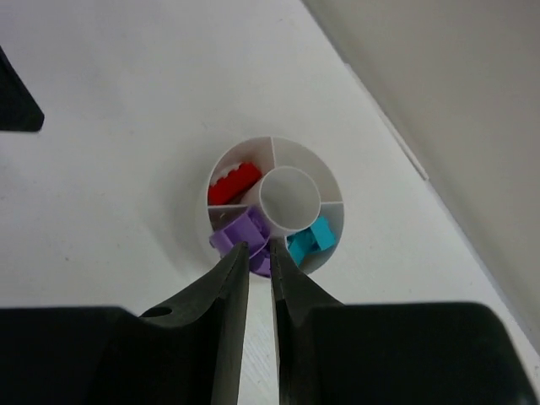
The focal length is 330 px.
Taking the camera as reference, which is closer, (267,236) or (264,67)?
(267,236)

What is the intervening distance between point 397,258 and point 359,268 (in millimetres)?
71

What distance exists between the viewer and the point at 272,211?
1.063 feet

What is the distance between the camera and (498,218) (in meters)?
0.510

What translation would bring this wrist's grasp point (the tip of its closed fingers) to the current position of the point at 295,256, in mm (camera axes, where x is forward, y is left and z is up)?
(200, -30, -35)

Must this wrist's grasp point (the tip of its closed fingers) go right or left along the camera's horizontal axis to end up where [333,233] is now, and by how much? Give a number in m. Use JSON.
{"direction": "right", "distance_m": 0.070}

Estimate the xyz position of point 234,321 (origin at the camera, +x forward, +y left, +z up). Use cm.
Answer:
(9.8, 1.1, -3.4)

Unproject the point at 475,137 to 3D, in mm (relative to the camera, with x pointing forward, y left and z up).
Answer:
(474, -293, 96)

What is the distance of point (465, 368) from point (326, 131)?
48.5 cm

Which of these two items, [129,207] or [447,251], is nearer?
[129,207]

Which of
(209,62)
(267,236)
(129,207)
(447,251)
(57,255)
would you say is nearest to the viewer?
(267,236)

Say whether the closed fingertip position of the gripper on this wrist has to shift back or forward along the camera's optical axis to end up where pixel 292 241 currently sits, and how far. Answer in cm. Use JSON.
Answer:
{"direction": "forward", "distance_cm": 20.6}

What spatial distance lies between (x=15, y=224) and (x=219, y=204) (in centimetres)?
20.0

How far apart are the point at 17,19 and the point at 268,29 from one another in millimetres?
317

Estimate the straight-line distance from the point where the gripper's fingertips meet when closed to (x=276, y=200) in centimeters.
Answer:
17.9

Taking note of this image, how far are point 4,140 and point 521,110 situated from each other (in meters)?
0.594

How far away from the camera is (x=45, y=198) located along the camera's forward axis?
336mm

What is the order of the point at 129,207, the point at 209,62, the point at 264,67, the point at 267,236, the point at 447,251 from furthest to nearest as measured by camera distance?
1. the point at 447,251
2. the point at 264,67
3. the point at 209,62
4. the point at 129,207
5. the point at 267,236

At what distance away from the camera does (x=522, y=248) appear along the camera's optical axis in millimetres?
504

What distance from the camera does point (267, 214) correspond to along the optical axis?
320 mm

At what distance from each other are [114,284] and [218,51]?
330 millimetres

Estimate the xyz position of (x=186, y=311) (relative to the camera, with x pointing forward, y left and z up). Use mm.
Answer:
(73, 19, -23)

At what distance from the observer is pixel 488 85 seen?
0.427 meters

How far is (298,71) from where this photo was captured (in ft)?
1.657

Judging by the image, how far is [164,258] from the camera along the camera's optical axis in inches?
14.35

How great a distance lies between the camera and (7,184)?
12.87 inches

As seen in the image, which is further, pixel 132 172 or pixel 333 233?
pixel 132 172
